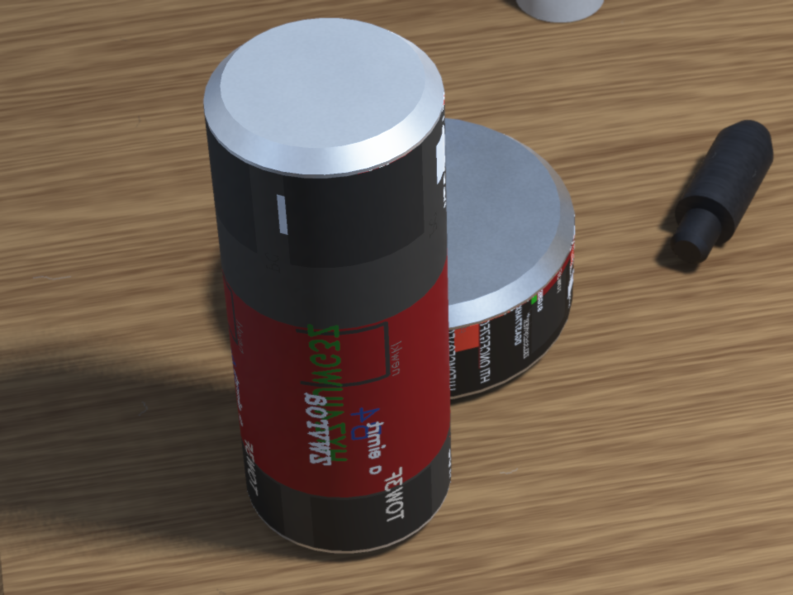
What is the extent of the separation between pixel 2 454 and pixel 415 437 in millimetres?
121

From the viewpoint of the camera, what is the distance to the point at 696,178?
65.4cm

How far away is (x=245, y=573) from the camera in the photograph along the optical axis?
577 millimetres

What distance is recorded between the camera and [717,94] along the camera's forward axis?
706 millimetres

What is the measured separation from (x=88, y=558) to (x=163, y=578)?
21 mm

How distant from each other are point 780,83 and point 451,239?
151 millimetres

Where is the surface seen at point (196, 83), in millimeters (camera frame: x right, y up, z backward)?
(-62, 67, -717)

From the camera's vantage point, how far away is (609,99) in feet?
2.314

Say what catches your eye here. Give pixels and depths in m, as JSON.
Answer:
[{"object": "can", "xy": [335, 278], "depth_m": 0.508}]

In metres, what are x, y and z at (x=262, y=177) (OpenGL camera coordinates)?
(-0.029, 0.026, -0.492)

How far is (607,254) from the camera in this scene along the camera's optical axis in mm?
656

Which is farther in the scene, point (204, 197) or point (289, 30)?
point (204, 197)

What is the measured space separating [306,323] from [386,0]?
24.8 cm

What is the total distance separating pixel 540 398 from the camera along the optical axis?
2.023ft

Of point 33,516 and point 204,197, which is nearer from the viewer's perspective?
point 33,516

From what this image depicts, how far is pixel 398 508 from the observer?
56.9 cm

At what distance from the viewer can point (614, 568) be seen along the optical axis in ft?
1.885
